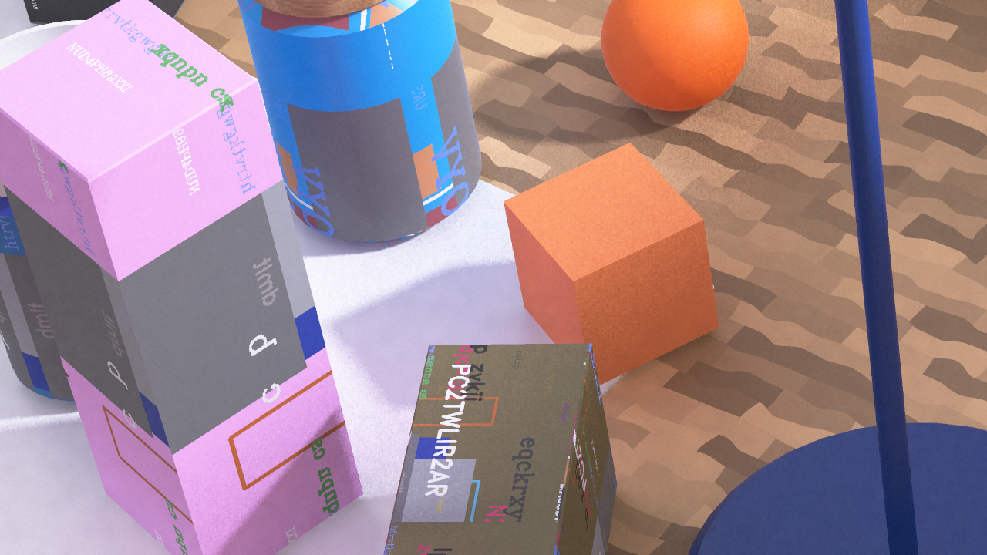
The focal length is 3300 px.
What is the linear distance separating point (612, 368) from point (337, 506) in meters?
0.12

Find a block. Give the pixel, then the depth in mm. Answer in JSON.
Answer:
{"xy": [613, 261], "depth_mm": 1206}

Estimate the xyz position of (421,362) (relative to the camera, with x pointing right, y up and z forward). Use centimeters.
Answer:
(-2.8, -3.3, 126.3)

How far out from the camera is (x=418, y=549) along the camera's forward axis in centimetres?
109.0

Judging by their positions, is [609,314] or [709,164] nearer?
[609,314]

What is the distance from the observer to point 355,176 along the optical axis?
128.7 centimetres

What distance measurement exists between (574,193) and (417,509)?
18.1 centimetres

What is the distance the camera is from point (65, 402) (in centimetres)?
127.6

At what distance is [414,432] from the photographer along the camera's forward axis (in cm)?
113.1

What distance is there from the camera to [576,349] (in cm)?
114.9

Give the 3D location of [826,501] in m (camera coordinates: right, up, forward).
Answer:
(0.117, -0.078, 1.156)

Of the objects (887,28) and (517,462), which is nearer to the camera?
(517,462)

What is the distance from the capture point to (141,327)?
3.616ft

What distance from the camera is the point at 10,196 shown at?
3.716 ft

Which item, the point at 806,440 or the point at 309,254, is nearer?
the point at 806,440

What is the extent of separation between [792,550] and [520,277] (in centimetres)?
18.1

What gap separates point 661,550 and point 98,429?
0.684 feet

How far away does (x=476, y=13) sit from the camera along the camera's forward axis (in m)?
1.42
